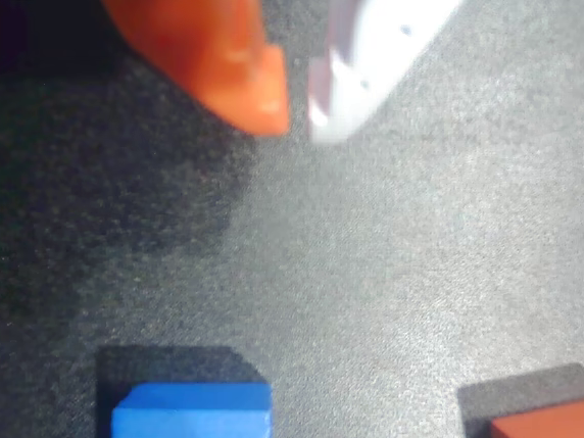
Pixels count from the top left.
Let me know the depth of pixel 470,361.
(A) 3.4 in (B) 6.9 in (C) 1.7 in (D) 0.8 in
(B) 6.9 in
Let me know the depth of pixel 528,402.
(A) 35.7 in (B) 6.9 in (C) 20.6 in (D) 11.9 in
(B) 6.9 in
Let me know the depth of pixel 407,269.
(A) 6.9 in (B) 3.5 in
(A) 6.9 in
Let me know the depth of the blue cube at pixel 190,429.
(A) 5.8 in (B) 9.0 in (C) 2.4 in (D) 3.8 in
(A) 5.8 in
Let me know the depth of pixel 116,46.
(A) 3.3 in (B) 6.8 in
(B) 6.8 in
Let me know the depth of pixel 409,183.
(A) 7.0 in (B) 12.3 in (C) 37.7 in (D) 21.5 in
(A) 7.0 in
